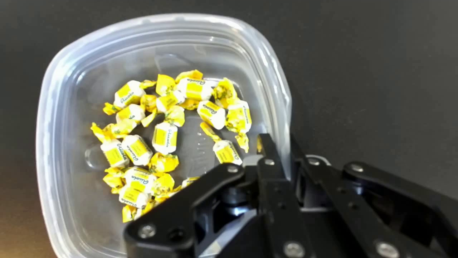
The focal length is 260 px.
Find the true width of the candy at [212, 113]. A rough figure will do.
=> About 15 mm.
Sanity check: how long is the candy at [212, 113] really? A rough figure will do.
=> About 24 mm.
